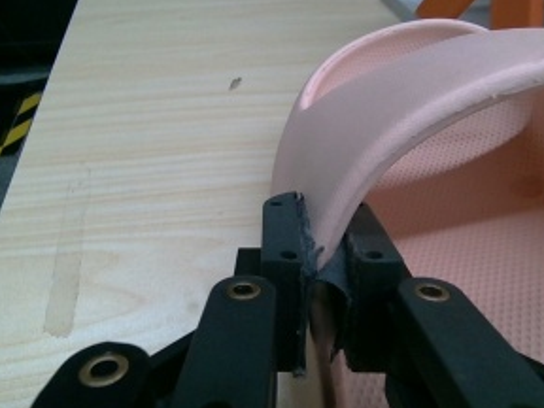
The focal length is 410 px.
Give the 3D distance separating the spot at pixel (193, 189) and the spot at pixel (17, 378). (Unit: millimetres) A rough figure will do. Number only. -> 95
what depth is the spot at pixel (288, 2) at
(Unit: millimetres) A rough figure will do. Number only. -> 356
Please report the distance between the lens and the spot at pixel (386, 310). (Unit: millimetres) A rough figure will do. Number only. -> 76
